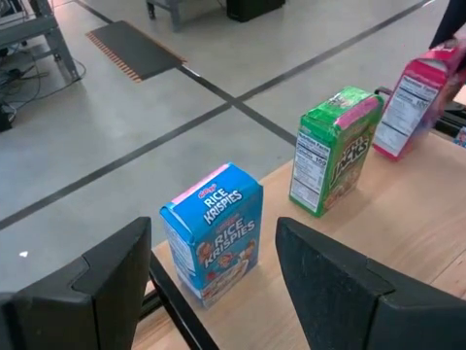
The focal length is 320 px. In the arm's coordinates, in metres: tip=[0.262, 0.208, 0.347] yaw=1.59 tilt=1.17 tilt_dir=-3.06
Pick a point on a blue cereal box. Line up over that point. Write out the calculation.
Blue cereal box: at (212, 217)
Where the gripper would land: below the image
Offset right in the image ≈ -0.007 m
Offset up in the image ≈ 0.077 m
Image right, in the arm's axes = (cos(yaw), sin(yaw)) = (cos(1.59), sin(1.59)) = (-0.019, 1.000)
Image up, in the arm's axes = (-sin(yaw), cos(yaw)) = (-1.000, -0.019)
Move = offset right · image right + offset up · image up = -0.007 · (-0.019, 1.000) + 0.077 · (-1.000, -0.019) = (-0.077, -0.008) m
Target = tip + move = (0.262, 0.208) + (-0.077, -0.008) = (0.185, 0.200) m
Length of the move = √((-0.077)² + (-0.008)²) = 0.077 m
Already lined up (within 0.02 m)? 0.077 ≥ 0.02, so no
